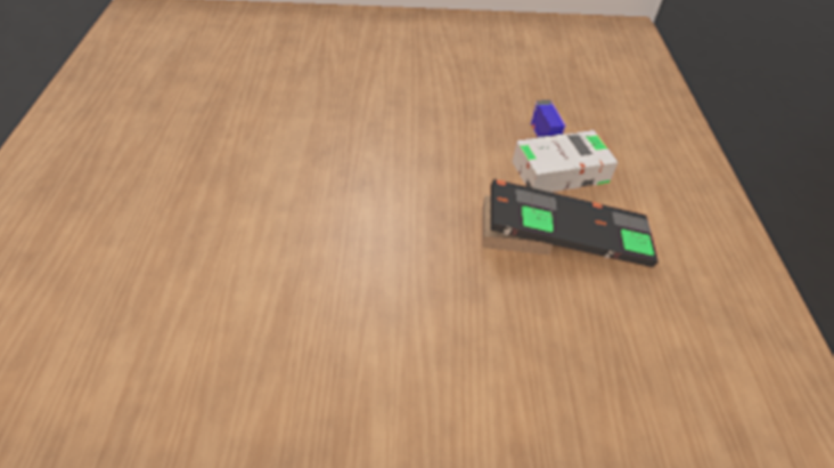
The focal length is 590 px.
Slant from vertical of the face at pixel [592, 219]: 80 deg
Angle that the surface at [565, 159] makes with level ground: 1 deg
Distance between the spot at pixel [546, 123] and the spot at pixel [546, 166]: 10 cm
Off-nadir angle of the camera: 42 deg
